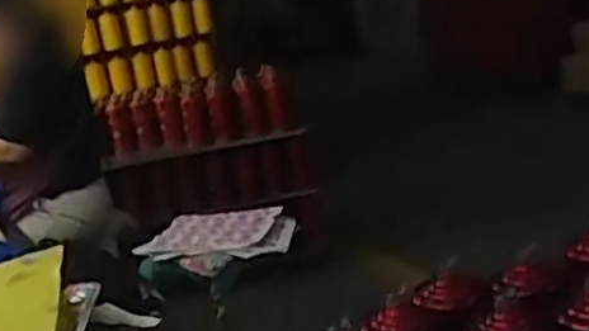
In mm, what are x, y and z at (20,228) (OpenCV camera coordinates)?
(-674, 156, 1999)

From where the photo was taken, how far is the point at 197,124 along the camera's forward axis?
8.190ft

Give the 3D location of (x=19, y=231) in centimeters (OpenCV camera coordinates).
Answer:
(-67.5, 16.2, 199.3)

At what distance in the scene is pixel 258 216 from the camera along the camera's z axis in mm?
2143

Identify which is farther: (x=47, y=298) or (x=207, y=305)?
(x=207, y=305)

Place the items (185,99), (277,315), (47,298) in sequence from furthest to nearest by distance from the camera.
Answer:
(185,99) > (277,315) > (47,298)

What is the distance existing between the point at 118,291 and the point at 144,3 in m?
0.843

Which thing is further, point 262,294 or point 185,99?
point 185,99

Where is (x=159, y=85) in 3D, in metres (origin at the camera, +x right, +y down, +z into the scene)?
(-0.446, -0.264, 2.711)

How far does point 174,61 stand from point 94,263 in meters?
0.906

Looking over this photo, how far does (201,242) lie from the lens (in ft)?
6.430

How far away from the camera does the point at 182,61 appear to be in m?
2.668

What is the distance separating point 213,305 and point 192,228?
207 millimetres

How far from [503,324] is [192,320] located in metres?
1.409

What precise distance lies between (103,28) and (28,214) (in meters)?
0.649

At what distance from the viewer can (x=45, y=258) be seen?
1105mm

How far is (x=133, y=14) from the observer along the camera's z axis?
232.3 centimetres

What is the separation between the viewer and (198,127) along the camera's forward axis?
8.222ft

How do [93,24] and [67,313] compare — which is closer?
[67,313]

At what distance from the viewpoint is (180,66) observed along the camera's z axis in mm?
2688

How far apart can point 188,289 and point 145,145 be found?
703mm

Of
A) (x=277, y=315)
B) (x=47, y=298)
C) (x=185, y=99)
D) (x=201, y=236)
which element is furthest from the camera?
(x=185, y=99)

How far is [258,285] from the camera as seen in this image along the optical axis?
2109mm
